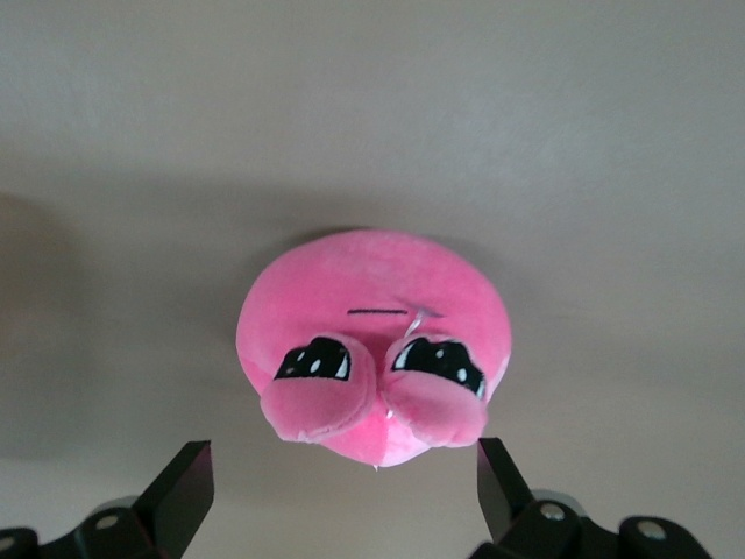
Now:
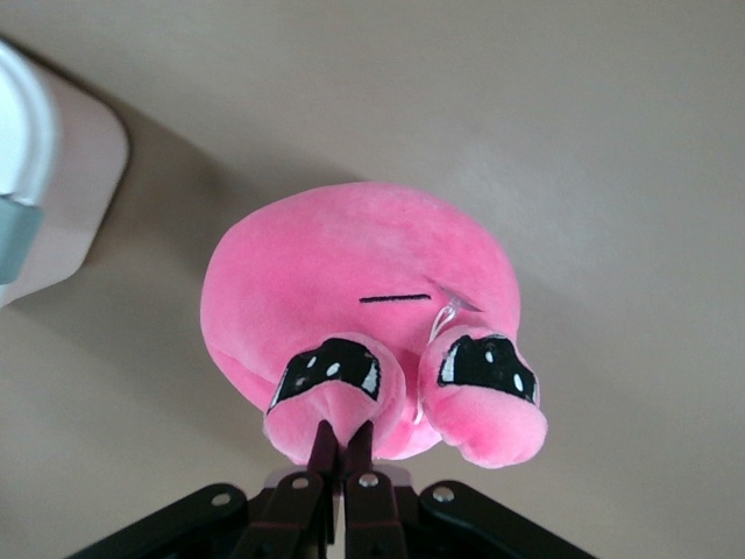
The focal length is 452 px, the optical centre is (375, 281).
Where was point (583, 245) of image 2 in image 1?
[484, 114]
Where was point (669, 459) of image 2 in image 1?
[702, 325]
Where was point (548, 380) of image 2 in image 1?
[516, 291]
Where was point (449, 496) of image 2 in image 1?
on the gripper
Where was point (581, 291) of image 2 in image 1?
[507, 171]
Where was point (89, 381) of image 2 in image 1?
[30, 490]
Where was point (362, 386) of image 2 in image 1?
moved
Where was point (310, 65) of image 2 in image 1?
[78, 45]
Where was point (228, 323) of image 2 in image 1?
moved
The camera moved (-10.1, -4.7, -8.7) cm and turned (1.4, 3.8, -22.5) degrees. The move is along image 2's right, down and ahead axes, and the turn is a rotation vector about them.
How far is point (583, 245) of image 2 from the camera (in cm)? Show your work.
Match in image 1: (484, 114)
Lens distortion: small
Without the rotation = (484, 114) rotated by (-1.4, -3.8, 22.5) degrees = (505, 176)
Shift in x = 505 - 583 = -78 px
Pixels from centre = 505 - 375 = 130 px
Depth = (focal length * move right - pixels from centre * move ahead) / shift = (452 * (-10.1) - 130 * (-8.7)) / (-78) = (-4565.2 - (-1131)) / (-78) = -3434.2 / (-78) = 44.0 cm
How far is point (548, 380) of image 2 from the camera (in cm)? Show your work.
Match in image 1: (516, 291)
Lens distortion: small
Without the rotation = (516, 291) rotated by (-1.4, -3.8, 22.5) degrees = (468, 348)
Shift in x = 468 - 548 = -80 px
Pixels from centre = 468 - 375 = 93 px
Depth = (focal length * move right - pixels from centre * move ahead) / shift = (452 * (-10.1) - 93 * (-8.7)) / (-80) = (-4565.2 - (-809.1)) / (-80) = -3756.1 / (-80) = 47.0 cm
